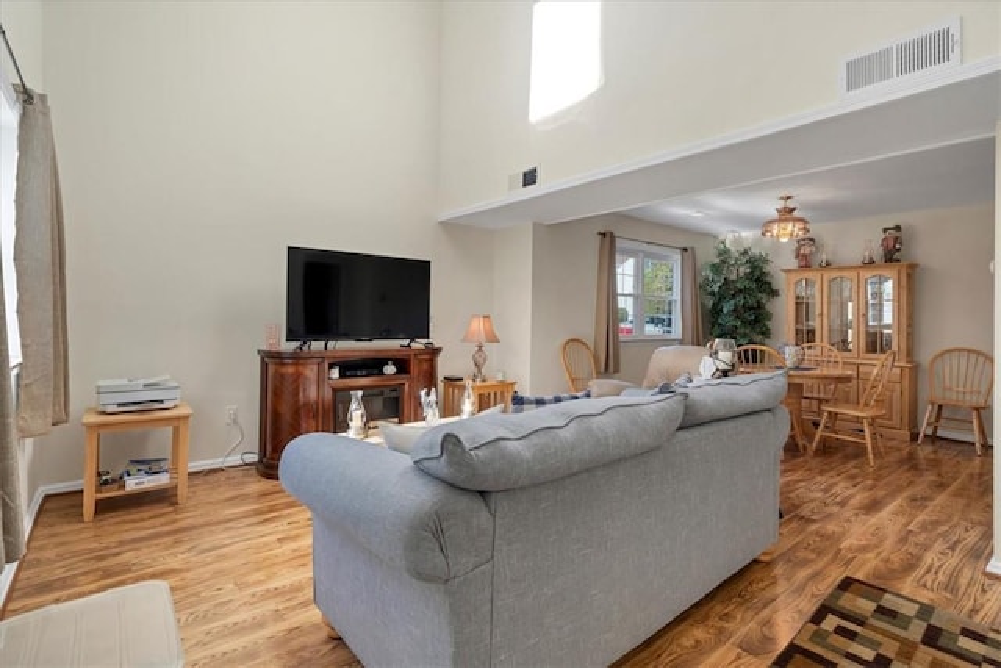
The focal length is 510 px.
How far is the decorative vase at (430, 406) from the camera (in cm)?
296.4
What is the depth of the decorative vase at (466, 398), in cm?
315.2
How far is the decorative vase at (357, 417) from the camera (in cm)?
265.6
